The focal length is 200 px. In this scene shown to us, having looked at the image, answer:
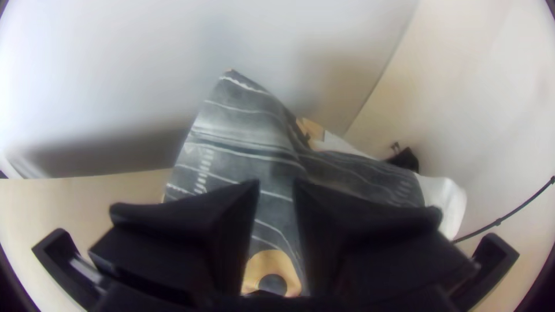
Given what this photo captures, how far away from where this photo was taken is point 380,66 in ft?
1.786

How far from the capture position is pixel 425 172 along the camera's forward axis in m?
1.214

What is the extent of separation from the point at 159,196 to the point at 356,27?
1.815 ft

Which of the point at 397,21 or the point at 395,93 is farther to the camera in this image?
the point at 395,93

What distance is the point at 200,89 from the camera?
0.433m

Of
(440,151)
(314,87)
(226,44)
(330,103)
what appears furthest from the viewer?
(440,151)

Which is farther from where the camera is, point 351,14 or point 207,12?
point 351,14

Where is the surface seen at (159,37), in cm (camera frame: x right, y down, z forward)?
(-22.9, -18.3, 30.1)

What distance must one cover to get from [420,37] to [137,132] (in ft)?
2.855

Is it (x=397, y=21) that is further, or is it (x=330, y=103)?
(x=330, y=103)

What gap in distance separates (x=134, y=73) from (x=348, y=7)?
0.493m

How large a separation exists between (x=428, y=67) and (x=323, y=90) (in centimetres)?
42.7

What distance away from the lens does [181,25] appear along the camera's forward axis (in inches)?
11.79

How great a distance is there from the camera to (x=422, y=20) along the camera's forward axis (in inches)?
15.27

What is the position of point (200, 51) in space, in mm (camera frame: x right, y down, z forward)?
(-157, -165, 361)

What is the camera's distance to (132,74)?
0.333 metres

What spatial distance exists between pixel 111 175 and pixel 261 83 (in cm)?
40.0

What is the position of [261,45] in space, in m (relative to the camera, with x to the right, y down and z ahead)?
(-0.036, -0.185, 0.395)

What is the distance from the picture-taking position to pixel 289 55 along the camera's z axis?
1.429ft

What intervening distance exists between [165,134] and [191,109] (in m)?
0.124

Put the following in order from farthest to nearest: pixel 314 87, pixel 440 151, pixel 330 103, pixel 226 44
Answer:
pixel 440 151, pixel 330 103, pixel 314 87, pixel 226 44

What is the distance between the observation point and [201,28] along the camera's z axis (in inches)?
12.57

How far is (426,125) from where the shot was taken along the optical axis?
3.334ft
